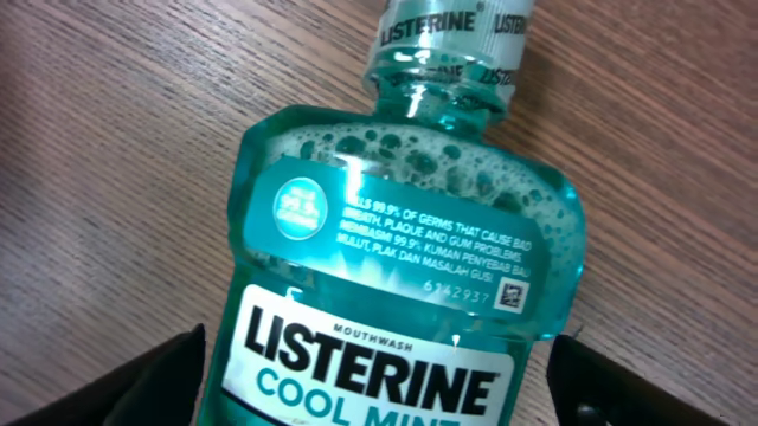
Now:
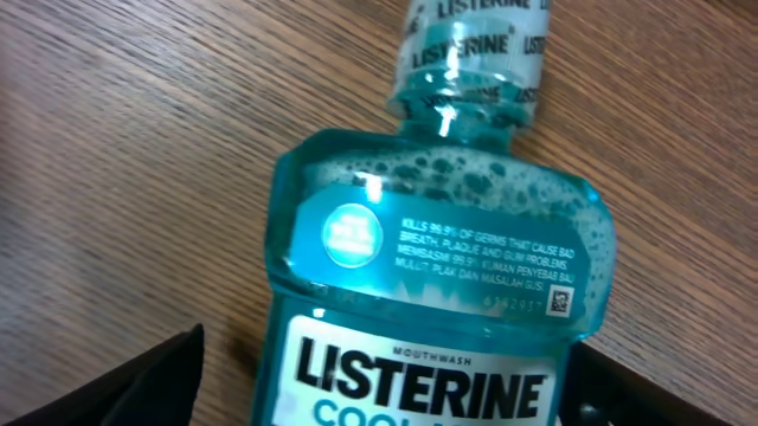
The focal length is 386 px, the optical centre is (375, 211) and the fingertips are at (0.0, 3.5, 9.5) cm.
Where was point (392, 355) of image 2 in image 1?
[332, 332]
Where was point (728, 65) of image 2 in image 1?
[753, 43]
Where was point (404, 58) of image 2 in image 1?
[377, 37]
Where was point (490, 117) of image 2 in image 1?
[455, 98]
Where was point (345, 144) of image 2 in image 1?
[306, 120]
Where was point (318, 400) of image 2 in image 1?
[261, 368]
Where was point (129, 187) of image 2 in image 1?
[123, 162]
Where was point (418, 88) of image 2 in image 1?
[385, 66]
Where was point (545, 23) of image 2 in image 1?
[525, 0]
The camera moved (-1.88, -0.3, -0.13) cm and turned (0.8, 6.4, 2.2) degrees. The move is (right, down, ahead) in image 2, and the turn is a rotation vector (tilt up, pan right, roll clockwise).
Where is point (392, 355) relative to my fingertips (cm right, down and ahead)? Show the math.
Same point in image 1: (332, 332)
Lens distortion: small
Without the rotation = (332, 332) rotated by (-0.8, -6.4, -2.2) degrees = (292, 343)
Disparity in x = 292 − 392 = -100 px
Pixels from centre = 292 − 375 = -83 px
Depth = (focal length × move right − pixels from centre × move ahead) ÷ disparity = (386 × (-1.88) − (-83) × (-0.13)) ÷ (-100) = (-725.68 − 10.79) ÷ (-100) = -736.47 ÷ (-100) = 7.4 cm
Right of the camera = (x − centre x) × depth ÷ focal length = (392 − 375) × 7.4 ÷ 386 = 0.3 cm
Down from the camera = (y − centre y) × depth ÷ focal length = (355 − 211) × 7.4 ÷ 386 = 2.8 cm
From the fingertips = (right, down, depth) − fingertips = (0.3, 2.8, 7.4) − (0.0, 3.5, 9.5) = (0.3, -0.7, -2.1) cm
Between the fingers? maybe
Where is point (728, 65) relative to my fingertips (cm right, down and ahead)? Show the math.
Same point in image 1: (753, 43)
Lens distortion: small
Without the rotation = (753, 43) rotated by (-0.8, -6.4, -2.2) degrees = (669, 52)
Disparity in x = 669 − 728 = -59 px
Pixels from centre = 669 − 375 = 294 px
Depth = (focal length × move right − pixels from centre × move ahead) ÷ disparity = (386 × (-1.88) − 294 × (-0.13)) ÷ (-59) = (-725.68 − (-38.22)) ÷ (-59) = -687.46 ÷ (-59) = 11.7 cm
Right of the camera ≈ 10.9 cm
Down from the camera ≈ -4.5 cm
From the fingertips = (right, down, depth) − fingertips = (10.9, -4.5, 11.7) − (0.0, 3.5, 9.5) = (10.9, -8.0, 2.2) cm
Between the fingers? no
